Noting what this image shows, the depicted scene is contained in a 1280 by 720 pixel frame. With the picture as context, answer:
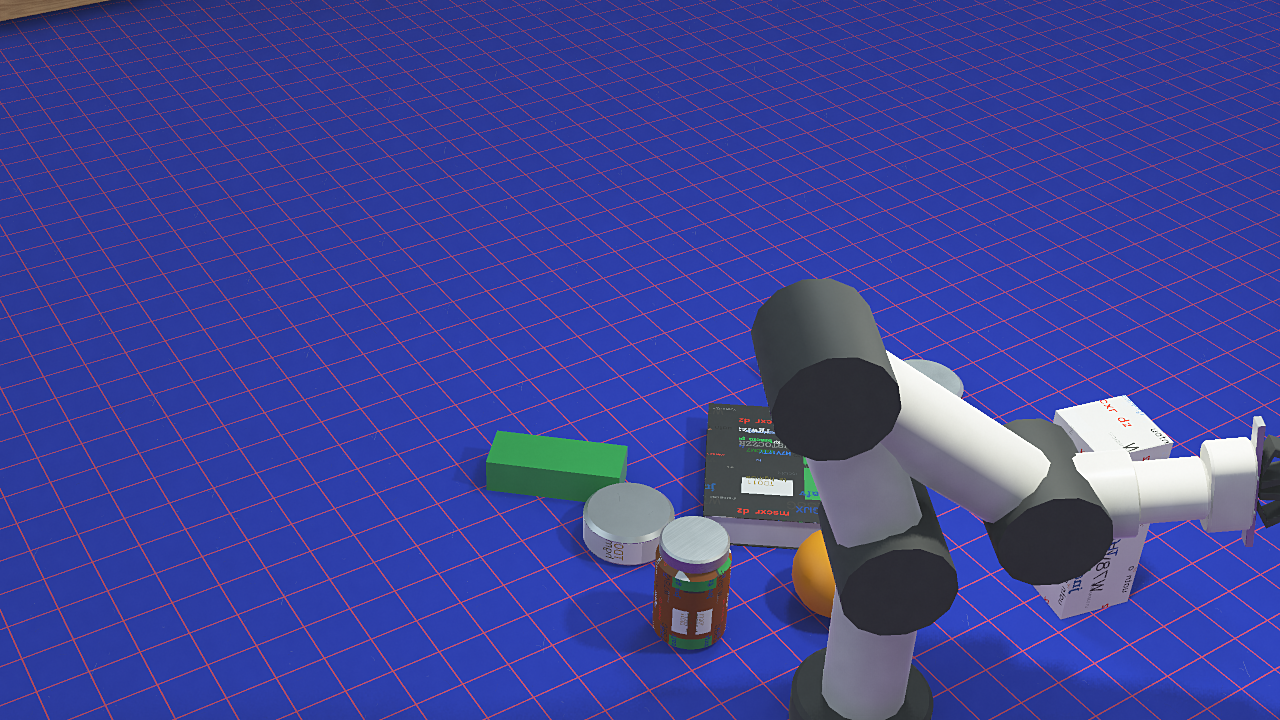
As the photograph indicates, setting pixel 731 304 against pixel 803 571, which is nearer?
pixel 803 571

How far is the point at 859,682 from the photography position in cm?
125.3

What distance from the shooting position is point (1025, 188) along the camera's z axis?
2.074 m

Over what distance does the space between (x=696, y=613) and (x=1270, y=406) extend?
0.736 meters

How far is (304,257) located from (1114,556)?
98.9 centimetres

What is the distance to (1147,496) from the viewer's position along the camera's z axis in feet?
3.941

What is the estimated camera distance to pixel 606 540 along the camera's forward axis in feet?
4.761

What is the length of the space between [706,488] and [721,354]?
0.273 metres

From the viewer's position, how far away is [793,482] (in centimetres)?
151.8

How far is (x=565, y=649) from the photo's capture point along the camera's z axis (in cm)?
137.9

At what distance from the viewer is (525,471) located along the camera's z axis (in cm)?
152.7

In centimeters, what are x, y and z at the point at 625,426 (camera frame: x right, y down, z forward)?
(-1.5, 6.8, 163.7)

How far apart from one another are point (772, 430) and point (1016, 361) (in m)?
0.338

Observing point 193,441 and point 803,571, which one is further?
point 193,441

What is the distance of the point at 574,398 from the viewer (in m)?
1.673

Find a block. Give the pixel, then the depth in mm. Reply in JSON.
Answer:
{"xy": [553, 466], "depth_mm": 1526}

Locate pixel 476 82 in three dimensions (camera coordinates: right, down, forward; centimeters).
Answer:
(-23.4, -39.7, 227.6)

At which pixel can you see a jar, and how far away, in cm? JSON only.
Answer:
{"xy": [691, 582], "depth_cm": 133.0}
